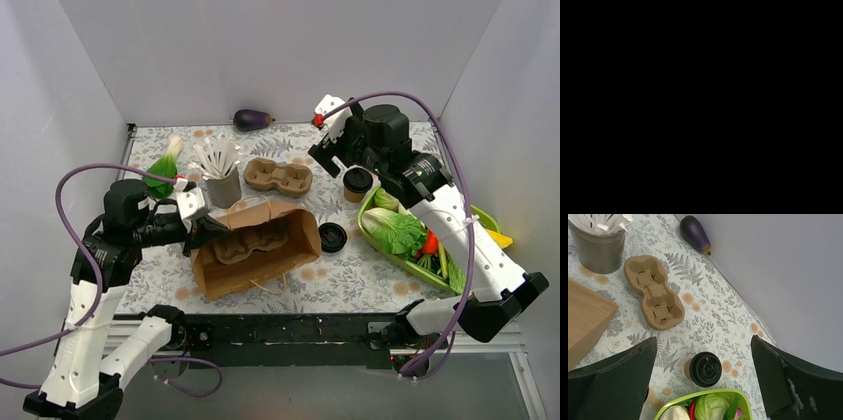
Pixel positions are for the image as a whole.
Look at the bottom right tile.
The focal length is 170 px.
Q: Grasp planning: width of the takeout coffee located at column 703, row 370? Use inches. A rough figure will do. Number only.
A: 3
